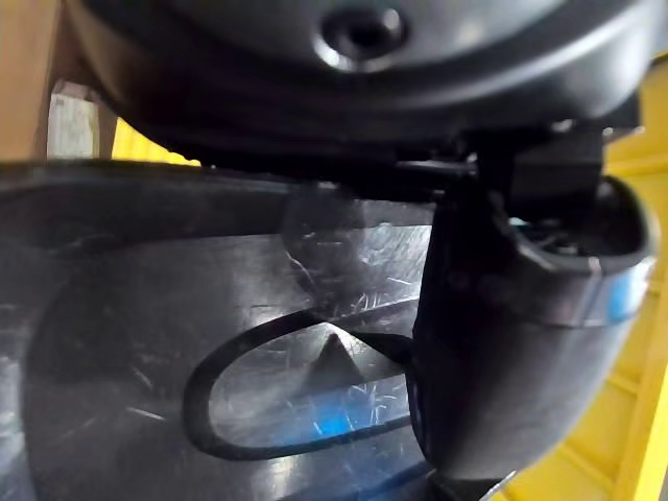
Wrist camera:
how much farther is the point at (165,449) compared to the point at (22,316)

0.024 m

